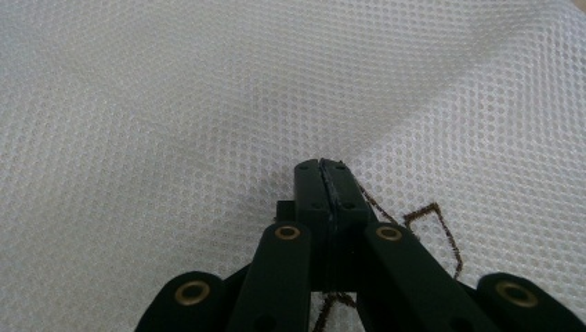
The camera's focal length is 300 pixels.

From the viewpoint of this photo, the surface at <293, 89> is 13 cm away.
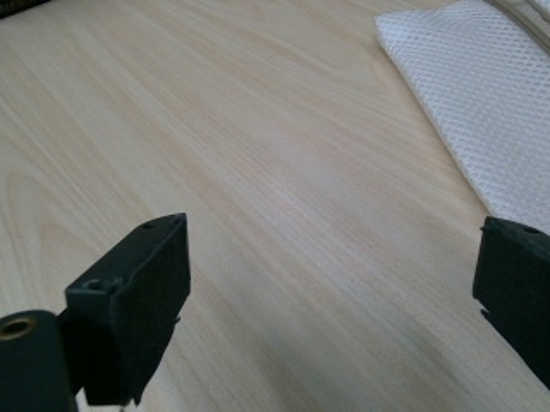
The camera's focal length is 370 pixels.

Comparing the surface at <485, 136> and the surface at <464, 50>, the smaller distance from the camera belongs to the surface at <485, 136>.
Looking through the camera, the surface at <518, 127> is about 15 cm away.
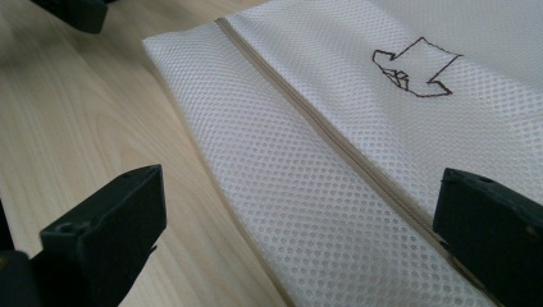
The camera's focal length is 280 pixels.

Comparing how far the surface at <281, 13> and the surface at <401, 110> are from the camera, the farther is the surface at <281, 13>.
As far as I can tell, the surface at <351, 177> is 15 cm from the camera.
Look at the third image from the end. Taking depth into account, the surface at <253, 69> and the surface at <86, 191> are 8 cm apart.
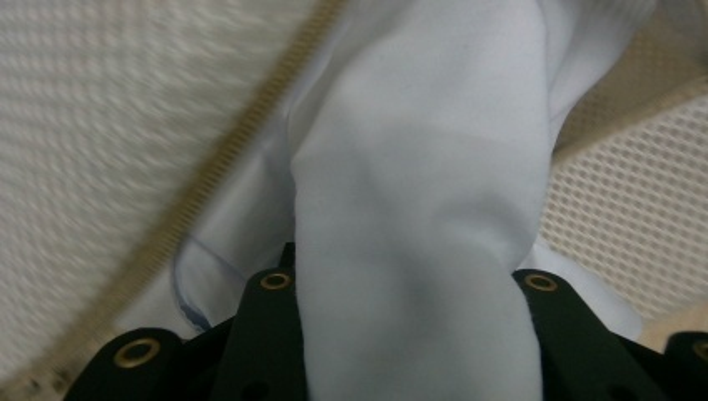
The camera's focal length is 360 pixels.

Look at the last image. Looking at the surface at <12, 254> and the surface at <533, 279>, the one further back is the surface at <12, 254>.
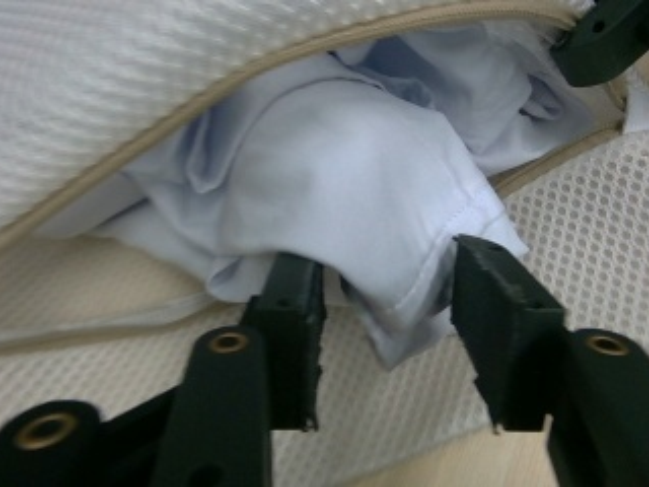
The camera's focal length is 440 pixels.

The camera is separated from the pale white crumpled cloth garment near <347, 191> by 9 cm.
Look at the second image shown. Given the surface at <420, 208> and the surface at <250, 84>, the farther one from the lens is the surface at <250, 84>.
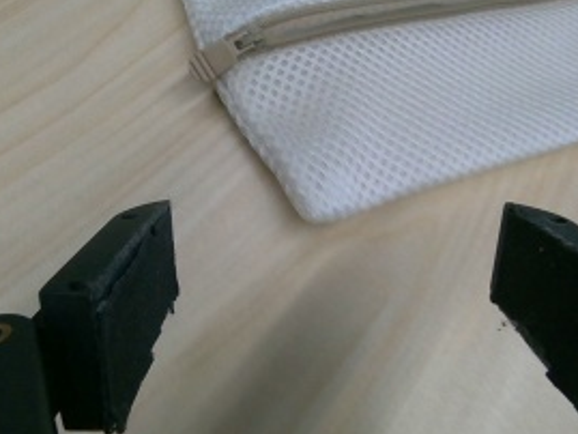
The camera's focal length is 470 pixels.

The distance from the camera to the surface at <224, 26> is 16 cm.
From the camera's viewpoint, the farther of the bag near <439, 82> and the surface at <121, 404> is the bag near <439, 82>.
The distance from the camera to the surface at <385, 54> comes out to 17 cm.
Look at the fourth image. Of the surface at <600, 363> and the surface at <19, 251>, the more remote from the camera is the surface at <19, 251>.
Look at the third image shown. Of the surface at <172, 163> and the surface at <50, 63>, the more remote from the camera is the surface at <50, 63>.
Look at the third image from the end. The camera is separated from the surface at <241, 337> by 6 cm.
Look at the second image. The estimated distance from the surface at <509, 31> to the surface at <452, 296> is 14 cm.
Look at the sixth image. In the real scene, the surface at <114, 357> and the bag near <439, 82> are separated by 15 cm, point to point.
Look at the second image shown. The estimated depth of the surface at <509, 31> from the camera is 18 cm.
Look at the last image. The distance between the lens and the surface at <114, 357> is 7 cm.
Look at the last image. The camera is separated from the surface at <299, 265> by 15 cm.
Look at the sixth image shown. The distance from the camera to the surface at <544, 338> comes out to 8 cm.
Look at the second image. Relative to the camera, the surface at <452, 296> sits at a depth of 12 cm.
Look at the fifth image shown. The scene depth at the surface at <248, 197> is 10 cm.
